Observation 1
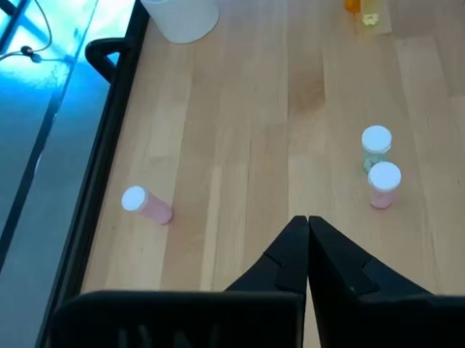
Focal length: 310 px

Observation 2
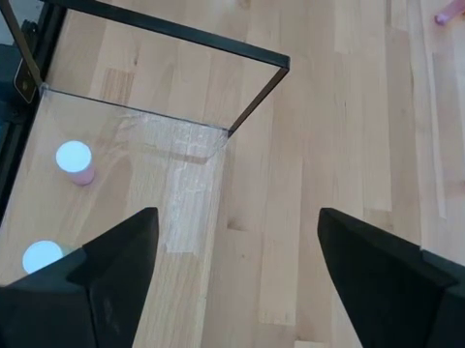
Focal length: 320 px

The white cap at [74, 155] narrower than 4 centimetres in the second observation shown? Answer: yes
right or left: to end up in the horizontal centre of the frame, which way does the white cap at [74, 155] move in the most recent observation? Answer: right
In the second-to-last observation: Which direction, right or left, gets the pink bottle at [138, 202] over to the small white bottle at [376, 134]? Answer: right
